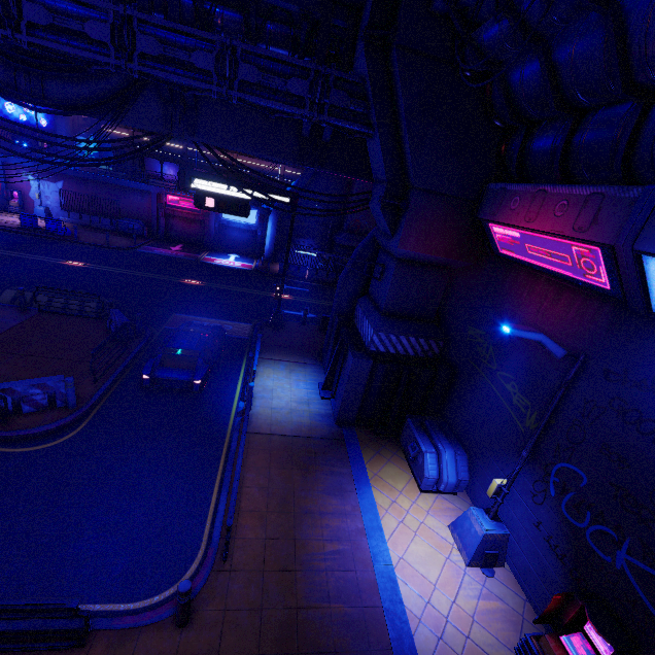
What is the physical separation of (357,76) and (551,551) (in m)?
12.7

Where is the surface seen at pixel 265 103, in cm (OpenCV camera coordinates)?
(-172, -620, 913)

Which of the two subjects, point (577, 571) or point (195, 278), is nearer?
point (577, 571)

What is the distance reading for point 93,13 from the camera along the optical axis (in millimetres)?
8198

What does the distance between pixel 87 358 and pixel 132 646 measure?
1004cm

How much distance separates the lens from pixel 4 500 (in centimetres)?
757

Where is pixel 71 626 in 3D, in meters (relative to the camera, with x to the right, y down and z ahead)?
(-4.44, 5.19, 5.72)

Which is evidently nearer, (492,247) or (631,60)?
(631,60)

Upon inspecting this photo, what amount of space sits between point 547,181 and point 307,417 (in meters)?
10.2

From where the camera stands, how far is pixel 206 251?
1256 inches

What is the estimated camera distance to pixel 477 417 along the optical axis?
10342 millimetres

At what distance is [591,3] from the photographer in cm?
495

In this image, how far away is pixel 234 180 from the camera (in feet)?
51.4

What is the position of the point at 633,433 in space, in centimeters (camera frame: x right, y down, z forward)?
(566, 195, 608)

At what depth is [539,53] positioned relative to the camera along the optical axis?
21.3 ft

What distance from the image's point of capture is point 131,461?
30.0ft

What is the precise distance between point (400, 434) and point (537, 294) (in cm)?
631

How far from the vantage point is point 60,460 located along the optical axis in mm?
8737

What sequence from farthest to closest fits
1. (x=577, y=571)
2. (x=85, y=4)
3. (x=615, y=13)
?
(x=85, y=4) → (x=577, y=571) → (x=615, y=13)

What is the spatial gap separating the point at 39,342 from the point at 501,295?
1693 centimetres

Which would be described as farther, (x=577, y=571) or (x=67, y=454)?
(x=67, y=454)

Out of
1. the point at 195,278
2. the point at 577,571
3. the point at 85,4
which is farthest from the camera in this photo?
the point at 195,278

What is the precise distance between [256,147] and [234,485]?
39.1ft
